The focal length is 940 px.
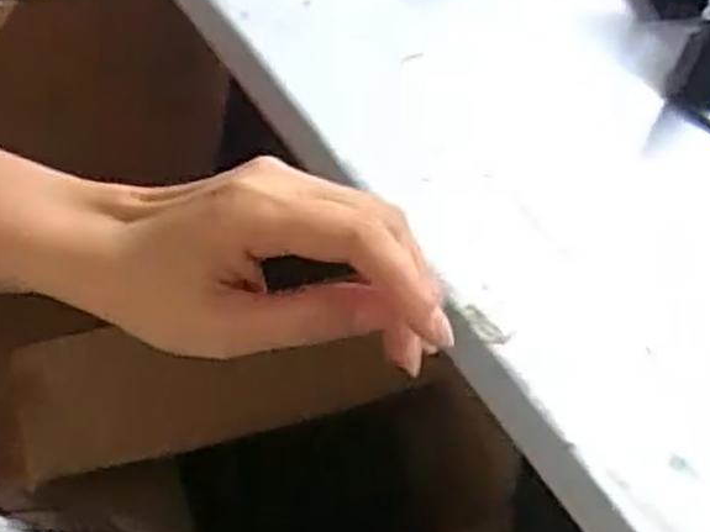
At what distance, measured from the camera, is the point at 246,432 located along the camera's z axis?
767 mm

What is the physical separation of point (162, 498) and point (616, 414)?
486 mm

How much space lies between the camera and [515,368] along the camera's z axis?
1.224ft

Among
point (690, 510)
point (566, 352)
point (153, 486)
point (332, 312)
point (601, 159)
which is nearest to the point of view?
point (332, 312)

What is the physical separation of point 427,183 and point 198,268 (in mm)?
145

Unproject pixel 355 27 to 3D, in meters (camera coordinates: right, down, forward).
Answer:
(0.000, -0.124, 0.480)

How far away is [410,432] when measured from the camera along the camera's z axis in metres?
0.796

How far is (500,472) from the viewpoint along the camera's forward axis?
2.482 feet

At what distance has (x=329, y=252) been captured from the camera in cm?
30.2

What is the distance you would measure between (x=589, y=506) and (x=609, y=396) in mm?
42

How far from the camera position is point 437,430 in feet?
2.600

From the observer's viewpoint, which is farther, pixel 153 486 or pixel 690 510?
pixel 153 486

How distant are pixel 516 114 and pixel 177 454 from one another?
0.444 m

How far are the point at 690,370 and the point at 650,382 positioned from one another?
0.76 inches

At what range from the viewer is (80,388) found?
0.777 m

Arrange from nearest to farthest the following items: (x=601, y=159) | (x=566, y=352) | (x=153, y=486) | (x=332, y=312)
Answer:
1. (x=332, y=312)
2. (x=566, y=352)
3. (x=601, y=159)
4. (x=153, y=486)

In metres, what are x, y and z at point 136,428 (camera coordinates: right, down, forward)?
(-0.177, 0.131, 0.759)

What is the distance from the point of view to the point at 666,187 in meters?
0.443

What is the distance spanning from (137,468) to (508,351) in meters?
0.482

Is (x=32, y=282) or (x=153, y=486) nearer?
(x=32, y=282)

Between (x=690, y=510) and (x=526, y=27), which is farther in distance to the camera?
(x=526, y=27)

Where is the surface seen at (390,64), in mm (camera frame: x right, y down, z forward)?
(18, -101, 466)

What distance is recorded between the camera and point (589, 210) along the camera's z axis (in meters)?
0.429
